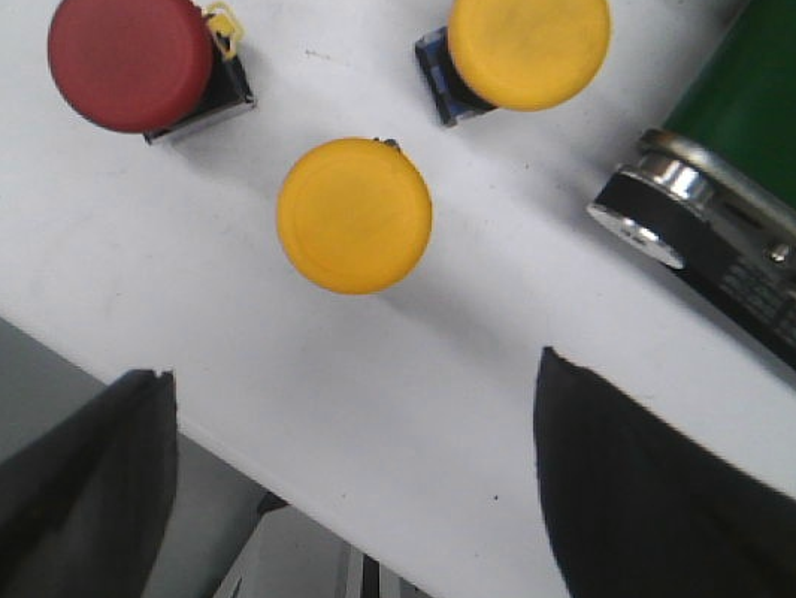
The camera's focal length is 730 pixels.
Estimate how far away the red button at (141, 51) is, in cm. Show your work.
Actual span ≈ 3.8 cm
Opposite edges: (48, 51), (211, 51)
Apparent span = 211 - 48 = 163 px
Depth = focal length · actual span / apparent span = 730 · 3.8 / 163 = 17.0 cm
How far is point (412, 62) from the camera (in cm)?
24.7
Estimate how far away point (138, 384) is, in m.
0.107
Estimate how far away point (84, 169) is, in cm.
25.0
